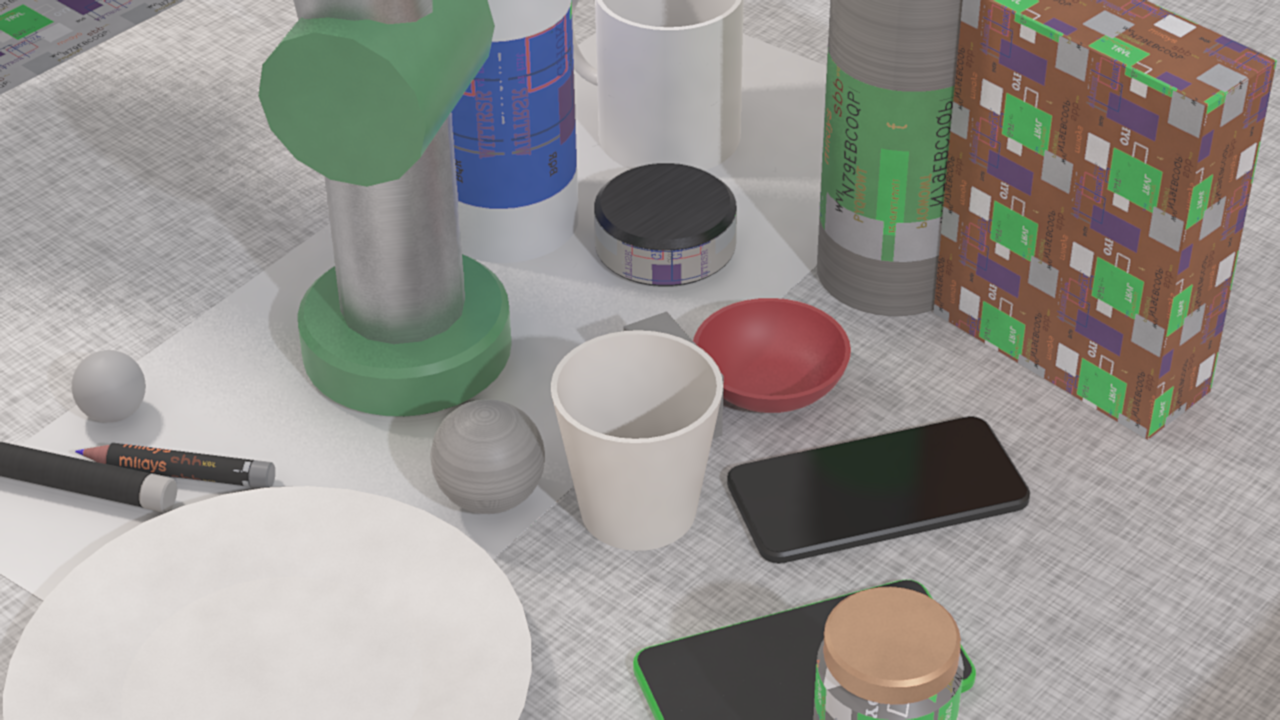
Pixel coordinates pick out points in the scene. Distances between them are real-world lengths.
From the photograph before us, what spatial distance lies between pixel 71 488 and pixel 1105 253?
0.559 metres

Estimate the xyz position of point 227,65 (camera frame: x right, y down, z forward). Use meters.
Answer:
(-0.277, -0.198, 1.538)

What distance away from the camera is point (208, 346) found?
1312 millimetres

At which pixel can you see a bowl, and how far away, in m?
[775, 353], 1.295 m

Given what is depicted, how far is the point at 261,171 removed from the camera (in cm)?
144.4

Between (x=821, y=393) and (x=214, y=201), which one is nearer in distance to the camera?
(x=821, y=393)

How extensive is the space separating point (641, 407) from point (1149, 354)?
0.887ft

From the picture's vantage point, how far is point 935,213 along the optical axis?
50.51 inches

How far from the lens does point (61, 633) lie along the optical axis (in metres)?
1.123

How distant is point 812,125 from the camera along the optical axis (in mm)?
1476

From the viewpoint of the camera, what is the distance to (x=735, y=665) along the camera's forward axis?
111.1 centimetres

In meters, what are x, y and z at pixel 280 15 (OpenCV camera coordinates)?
(-0.249, -0.239, 1.586)

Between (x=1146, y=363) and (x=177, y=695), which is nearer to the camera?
(x=177, y=695)

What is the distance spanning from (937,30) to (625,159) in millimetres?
292

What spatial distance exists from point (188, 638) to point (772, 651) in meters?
0.289

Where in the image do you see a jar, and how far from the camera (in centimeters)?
[889, 659], 97.7 centimeters

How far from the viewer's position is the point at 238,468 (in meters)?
1.213

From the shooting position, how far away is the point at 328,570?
116.6cm

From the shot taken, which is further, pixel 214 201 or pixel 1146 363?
pixel 214 201
